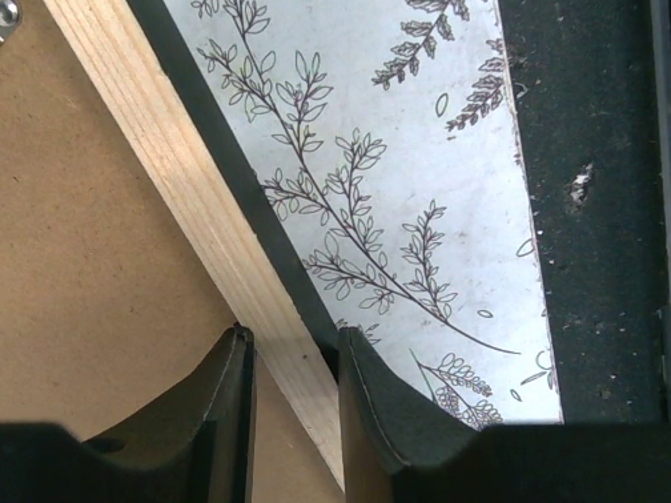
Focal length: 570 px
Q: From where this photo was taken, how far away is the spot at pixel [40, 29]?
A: 0.121 meters.
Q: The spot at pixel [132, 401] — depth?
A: 0.167 meters.
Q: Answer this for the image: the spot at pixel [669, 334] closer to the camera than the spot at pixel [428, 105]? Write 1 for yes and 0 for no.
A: 0
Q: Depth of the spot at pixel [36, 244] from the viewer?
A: 0.144 meters.
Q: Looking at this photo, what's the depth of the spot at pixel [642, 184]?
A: 0.144 meters.
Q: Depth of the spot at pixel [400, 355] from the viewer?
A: 0.164 meters.
